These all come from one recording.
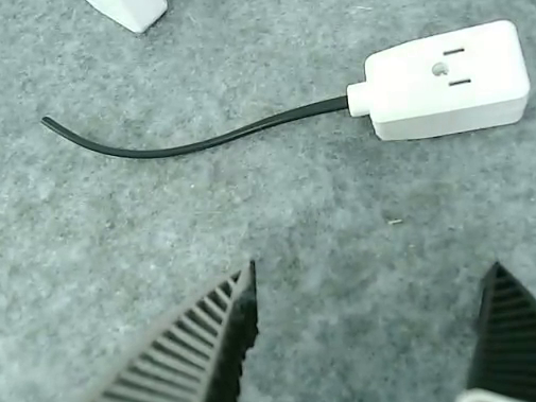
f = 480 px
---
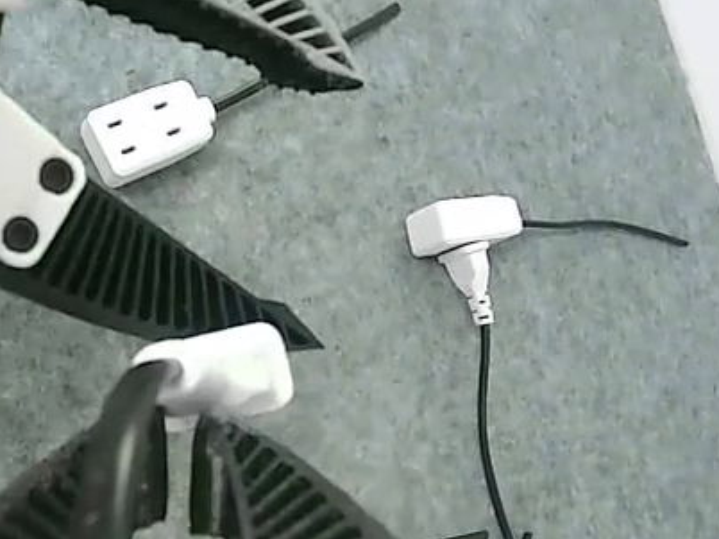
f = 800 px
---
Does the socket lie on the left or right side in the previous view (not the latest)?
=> Right
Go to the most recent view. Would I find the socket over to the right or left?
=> Left
